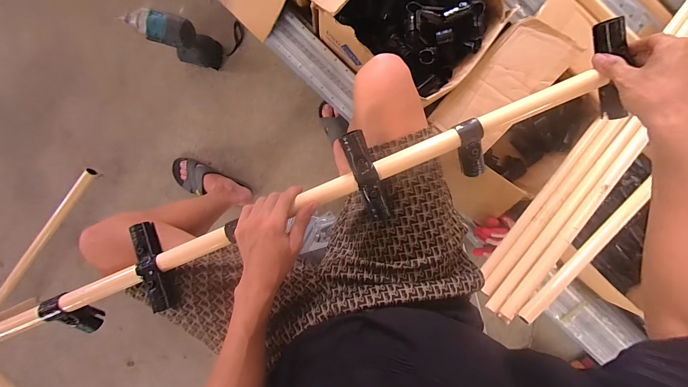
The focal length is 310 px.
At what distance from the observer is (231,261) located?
1.677 feet

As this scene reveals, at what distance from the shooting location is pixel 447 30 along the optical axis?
66.0 cm

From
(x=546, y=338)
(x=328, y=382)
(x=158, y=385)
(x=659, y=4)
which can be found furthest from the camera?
(x=158, y=385)

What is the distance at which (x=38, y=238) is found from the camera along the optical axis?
80.7 cm

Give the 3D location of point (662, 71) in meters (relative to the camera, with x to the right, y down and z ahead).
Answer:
(0.345, -0.133, 0.334)

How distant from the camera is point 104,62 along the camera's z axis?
910 mm

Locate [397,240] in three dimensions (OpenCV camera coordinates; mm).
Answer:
(81, 70, 462)

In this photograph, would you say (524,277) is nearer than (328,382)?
No

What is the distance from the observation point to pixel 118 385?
1101 mm

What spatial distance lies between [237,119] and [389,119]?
656mm

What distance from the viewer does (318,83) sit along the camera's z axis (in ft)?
2.482

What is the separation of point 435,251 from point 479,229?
367 millimetres

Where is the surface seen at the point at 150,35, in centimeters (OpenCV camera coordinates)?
(-42.5, -34.8, 67.6)

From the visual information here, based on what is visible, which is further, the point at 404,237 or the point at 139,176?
the point at 139,176

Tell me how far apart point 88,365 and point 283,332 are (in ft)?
3.548

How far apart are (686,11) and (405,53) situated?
62.5 centimetres

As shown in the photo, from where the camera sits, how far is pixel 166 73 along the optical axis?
3.046ft

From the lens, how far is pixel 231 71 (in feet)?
3.027

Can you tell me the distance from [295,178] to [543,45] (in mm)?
680

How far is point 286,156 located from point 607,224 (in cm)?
80.4

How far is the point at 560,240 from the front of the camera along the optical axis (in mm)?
637

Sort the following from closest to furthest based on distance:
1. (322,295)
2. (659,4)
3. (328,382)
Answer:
(328,382) → (322,295) → (659,4)
